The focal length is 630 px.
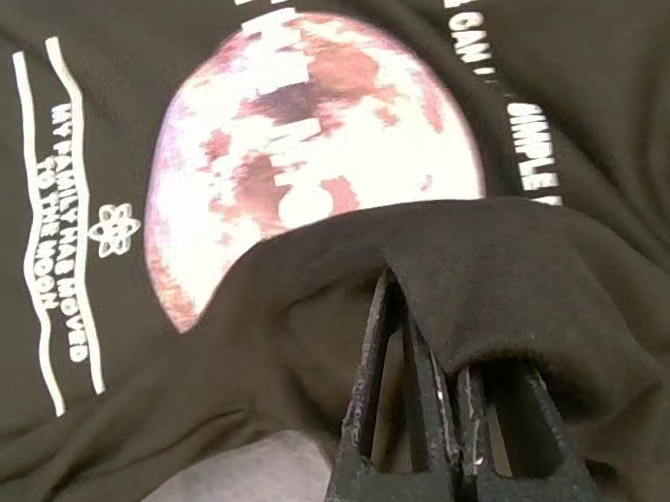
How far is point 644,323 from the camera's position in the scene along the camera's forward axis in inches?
6.02

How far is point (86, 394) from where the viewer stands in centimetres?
26.8

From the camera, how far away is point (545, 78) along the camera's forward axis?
0.649 ft

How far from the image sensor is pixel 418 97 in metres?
0.215

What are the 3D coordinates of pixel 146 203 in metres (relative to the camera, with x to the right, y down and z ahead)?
(-0.076, -0.019, 0.262)

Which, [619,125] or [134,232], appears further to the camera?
[134,232]

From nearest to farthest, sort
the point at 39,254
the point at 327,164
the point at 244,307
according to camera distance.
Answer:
1. the point at 244,307
2. the point at 327,164
3. the point at 39,254

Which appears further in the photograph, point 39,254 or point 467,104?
point 39,254

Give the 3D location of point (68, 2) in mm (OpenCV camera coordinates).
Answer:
(-113, -106, 279)

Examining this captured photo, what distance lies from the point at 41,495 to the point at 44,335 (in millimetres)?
68

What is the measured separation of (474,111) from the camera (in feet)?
0.675

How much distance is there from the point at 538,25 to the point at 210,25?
125 mm

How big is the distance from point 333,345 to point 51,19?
20.8cm

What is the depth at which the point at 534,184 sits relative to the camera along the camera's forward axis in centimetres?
19.4

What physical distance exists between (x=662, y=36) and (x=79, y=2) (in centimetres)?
23.0

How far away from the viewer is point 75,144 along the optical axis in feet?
0.913

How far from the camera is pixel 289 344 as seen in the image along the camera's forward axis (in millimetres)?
177

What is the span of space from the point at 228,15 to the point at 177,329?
0.124 metres

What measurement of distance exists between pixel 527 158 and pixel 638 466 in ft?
0.322

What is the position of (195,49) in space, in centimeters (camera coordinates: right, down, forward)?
(-5.4, -7.9, 25.2)

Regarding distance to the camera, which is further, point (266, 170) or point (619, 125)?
point (266, 170)

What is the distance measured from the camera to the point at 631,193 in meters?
0.187

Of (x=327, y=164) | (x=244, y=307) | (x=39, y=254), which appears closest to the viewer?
(x=244, y=307)
